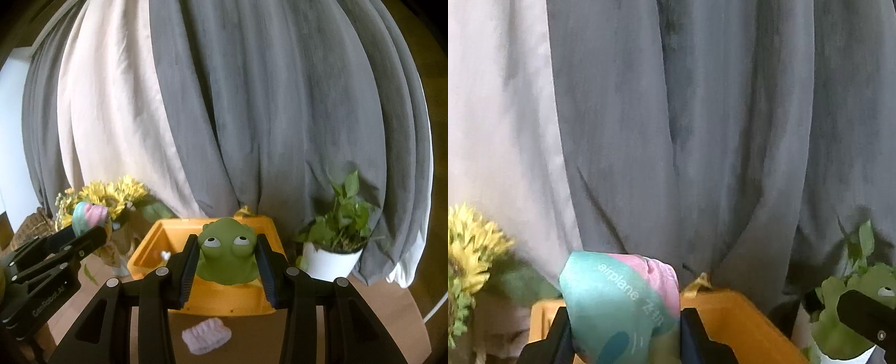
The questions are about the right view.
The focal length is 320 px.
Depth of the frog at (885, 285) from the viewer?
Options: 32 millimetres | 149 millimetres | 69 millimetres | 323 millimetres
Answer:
149 millimetres
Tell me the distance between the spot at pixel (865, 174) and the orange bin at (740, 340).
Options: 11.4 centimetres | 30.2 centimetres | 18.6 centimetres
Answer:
30.2 centimetres
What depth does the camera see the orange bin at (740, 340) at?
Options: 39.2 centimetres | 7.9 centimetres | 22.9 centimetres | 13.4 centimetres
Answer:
39.2 centimetres
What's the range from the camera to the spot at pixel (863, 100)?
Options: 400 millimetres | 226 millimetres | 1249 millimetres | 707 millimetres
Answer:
400 millimetres
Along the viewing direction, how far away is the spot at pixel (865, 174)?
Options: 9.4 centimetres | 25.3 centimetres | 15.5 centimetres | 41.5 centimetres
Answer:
41.5 centimetres
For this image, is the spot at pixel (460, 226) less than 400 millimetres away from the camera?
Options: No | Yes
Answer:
Yes
